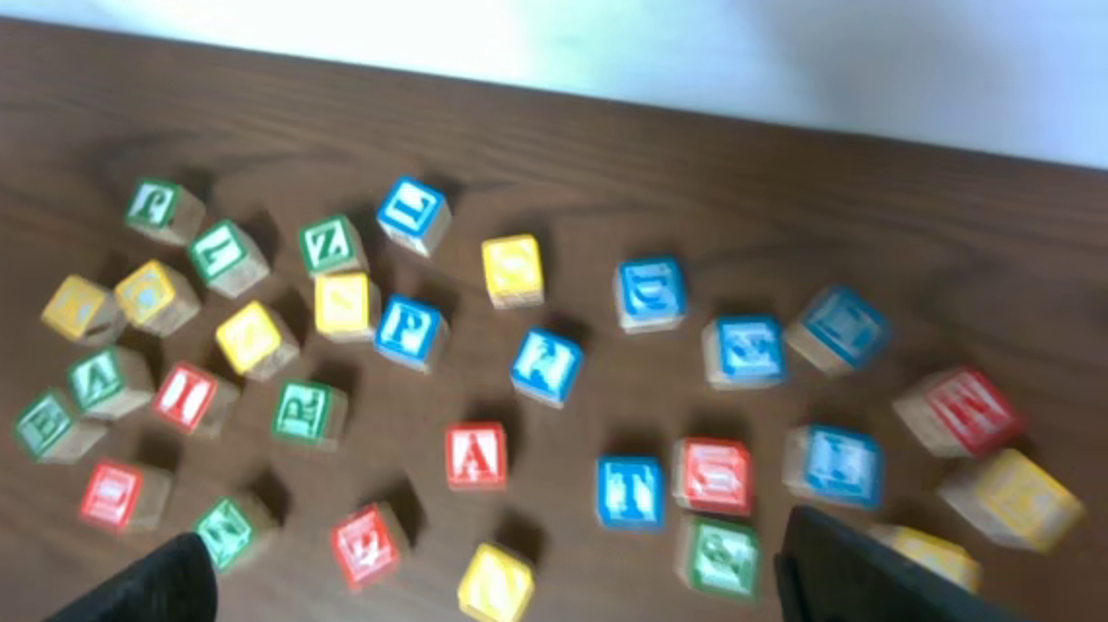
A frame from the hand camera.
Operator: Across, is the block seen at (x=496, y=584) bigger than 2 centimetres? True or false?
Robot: True
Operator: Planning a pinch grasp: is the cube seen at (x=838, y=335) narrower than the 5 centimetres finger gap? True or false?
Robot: True
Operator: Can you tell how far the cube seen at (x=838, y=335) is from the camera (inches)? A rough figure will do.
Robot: 12
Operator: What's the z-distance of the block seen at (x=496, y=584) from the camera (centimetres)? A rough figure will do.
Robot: 31
